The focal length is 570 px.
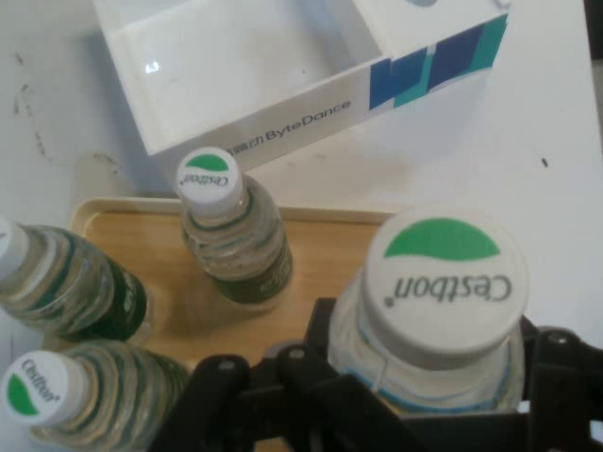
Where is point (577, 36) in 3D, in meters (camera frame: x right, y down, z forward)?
(0.249, -0.171, 0.522)

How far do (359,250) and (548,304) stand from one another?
14.8cm

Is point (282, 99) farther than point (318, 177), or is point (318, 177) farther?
point (318, 177)

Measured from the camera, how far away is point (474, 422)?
0.354 feet

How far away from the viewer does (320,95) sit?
17.57 inches

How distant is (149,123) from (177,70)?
7.4 cm

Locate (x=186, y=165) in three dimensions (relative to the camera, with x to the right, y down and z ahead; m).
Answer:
(-0.058, -0.031, 0.294)

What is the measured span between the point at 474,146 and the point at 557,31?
14.1 cm

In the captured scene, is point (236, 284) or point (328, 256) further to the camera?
point (328, 256)

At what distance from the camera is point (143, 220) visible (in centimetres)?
48.9

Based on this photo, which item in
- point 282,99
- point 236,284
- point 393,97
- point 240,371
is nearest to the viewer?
point 240,371

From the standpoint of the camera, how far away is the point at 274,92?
1.719 feet

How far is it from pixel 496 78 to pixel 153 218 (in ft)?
1.061

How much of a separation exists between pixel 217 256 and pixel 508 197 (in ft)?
0.860

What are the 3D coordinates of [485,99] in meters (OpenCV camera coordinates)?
(0.161, -0.111, 0.506)

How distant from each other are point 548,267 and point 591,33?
258 millimetres

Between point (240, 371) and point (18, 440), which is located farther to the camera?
point (18, 440)

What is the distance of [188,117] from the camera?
20.55 inches

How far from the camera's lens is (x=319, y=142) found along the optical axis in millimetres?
506

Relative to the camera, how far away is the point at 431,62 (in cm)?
46.8

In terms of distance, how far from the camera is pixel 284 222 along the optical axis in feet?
1.565

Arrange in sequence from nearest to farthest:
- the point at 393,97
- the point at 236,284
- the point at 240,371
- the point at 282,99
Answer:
the point at 240,371 < the point at 236,284 < the point at 282,99 < the point at 393,97

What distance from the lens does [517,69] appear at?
514 millimetres
